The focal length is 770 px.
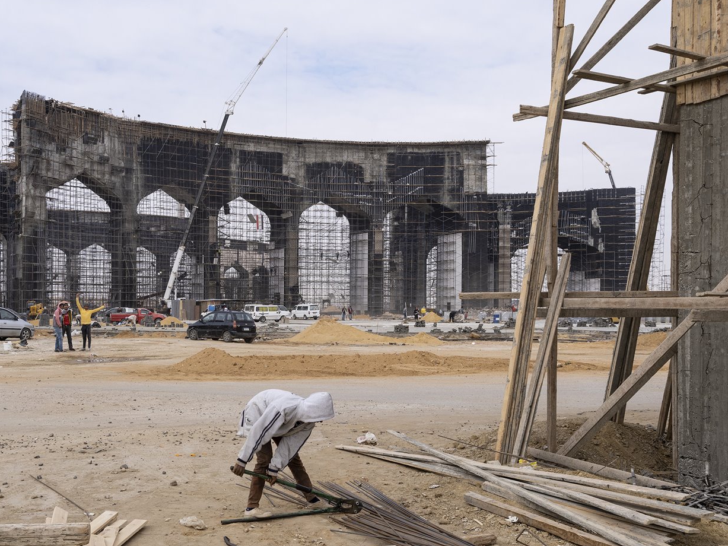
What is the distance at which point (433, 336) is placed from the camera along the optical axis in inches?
1476

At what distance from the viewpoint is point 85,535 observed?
331 centimetres

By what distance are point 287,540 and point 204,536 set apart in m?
0.64

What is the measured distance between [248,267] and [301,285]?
13.8 feet

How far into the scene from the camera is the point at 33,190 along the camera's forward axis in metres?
44.0

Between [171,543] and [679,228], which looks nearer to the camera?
[171,543]

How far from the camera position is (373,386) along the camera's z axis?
16.9 meters

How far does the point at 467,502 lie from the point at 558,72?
14.8 ft

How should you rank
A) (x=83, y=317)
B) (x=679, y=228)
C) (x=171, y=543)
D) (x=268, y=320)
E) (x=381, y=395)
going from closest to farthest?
(x=171, y=543)
(x=679, y=228)
(x=381, y=395)
(x=83, y=317)
(x=268, y=320)

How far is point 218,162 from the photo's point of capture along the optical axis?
53179 millimetres

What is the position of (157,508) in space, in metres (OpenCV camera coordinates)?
(-1.78, 2.03, 6.48)

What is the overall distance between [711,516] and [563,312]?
320 cm

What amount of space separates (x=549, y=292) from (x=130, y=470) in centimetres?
478

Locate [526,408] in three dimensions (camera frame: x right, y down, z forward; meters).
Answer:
(1.64, 1.37, 7.90)

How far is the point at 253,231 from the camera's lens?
187ft

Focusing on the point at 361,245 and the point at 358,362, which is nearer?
the point at 358,362

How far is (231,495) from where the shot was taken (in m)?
6.97

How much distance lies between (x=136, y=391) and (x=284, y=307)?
40679 mm

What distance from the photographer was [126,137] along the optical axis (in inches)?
1929

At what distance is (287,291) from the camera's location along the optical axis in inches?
2203

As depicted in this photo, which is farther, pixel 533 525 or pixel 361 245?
pixel 361 245

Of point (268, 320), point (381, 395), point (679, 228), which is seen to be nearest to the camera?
point (679, 228)

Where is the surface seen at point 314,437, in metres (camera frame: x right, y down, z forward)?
(-0.63, 2.08, 9.68)
